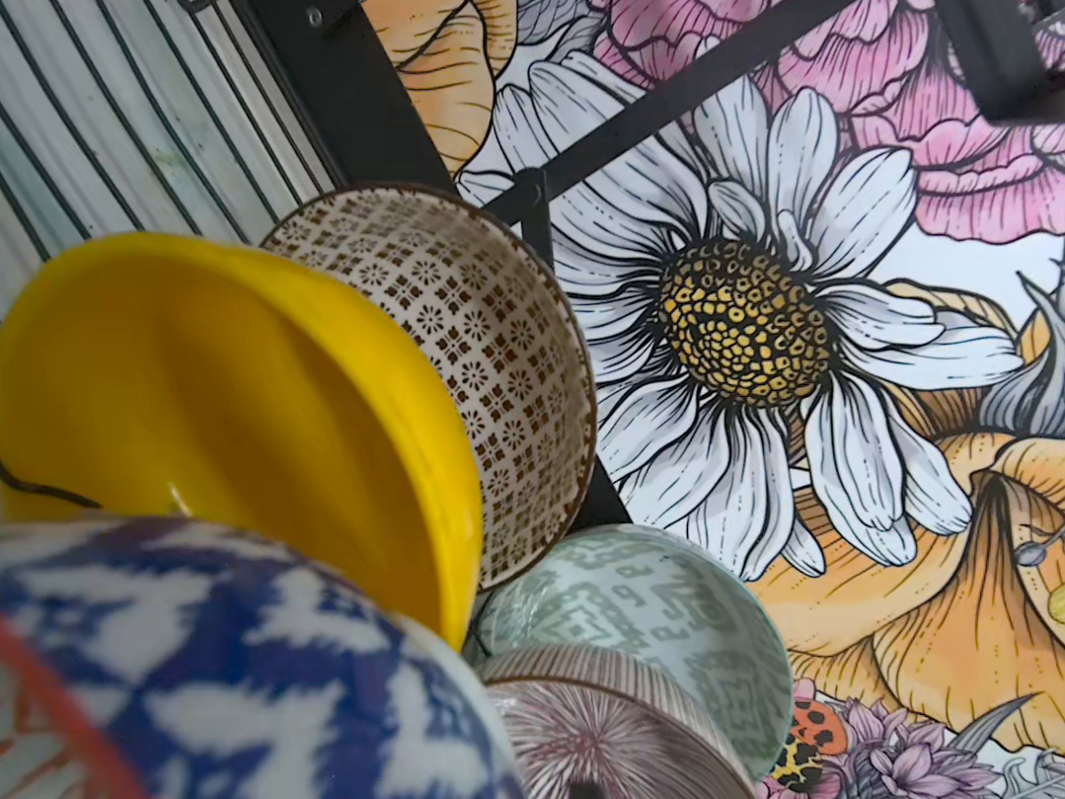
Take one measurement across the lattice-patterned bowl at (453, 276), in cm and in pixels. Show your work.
True size ~ 10.1 cm
Edges: (360, 188), (573, 517)
Apparent size = sqrt((573 - 360)**2 + (517 - 188)**2) = 392 px
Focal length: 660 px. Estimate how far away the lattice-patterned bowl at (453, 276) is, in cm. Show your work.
Depth = focal length * true size / apparent size = 660 * 10.1 / 392 = 17.0 cm
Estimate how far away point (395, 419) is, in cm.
11.0
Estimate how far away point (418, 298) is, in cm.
17.8
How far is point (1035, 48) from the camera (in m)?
0.183
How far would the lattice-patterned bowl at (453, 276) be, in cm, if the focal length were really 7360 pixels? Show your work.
Depth = focal length * true size / apparent size = 7360 * 10.1 / 392 = 189.6 cm
